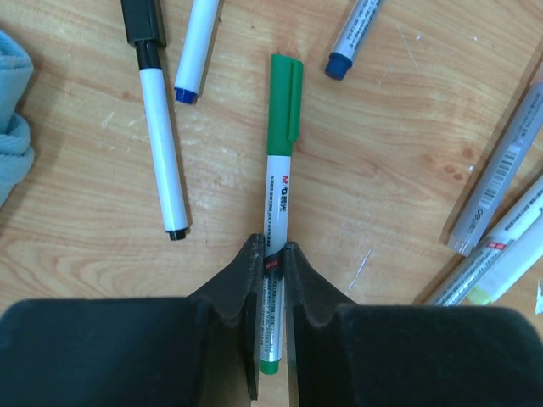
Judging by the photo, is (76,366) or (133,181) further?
(133,181)

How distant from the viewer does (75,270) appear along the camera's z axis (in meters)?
0.151

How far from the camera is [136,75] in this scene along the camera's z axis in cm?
14.1

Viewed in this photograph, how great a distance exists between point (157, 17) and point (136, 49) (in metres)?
0.018

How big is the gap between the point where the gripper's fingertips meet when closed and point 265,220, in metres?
0.015

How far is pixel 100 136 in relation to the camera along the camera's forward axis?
14.4 cm

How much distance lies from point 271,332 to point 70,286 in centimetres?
9.5

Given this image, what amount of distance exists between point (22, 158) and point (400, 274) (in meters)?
0.169

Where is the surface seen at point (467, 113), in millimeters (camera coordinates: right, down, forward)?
(86, -42, 148)

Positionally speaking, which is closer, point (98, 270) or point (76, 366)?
point (76, 366)

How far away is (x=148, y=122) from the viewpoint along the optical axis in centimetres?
13.6

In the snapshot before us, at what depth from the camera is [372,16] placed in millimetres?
134

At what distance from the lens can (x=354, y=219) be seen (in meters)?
0.153

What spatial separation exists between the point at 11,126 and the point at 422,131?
0.568 ft

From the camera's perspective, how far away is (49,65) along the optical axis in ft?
0.456

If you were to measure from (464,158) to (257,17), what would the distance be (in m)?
0.111

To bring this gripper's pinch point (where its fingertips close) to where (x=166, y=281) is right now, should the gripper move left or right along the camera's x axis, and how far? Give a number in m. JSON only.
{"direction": "left", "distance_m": 0.050}

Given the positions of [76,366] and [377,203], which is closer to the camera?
[76,366]

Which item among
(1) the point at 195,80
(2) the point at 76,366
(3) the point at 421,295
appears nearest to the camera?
(2) the point at 76,366

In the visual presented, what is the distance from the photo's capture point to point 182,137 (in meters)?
0.145

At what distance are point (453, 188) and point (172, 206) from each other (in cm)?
12.7

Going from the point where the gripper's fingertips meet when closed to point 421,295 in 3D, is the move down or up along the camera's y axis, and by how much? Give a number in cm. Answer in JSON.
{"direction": "down", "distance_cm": 2.4}

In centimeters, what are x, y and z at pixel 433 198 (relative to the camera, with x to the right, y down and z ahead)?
(7.2, -0.4, 15.3)

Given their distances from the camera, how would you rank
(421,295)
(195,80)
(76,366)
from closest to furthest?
1. (76,366)
2. (195,80)
3. (421,295)

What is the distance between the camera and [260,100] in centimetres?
14.4

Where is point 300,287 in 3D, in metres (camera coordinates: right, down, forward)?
(0.007, 0.022, 0.091)

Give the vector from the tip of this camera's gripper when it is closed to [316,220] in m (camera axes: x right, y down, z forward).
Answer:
(0.019, -0.012, 0.003)
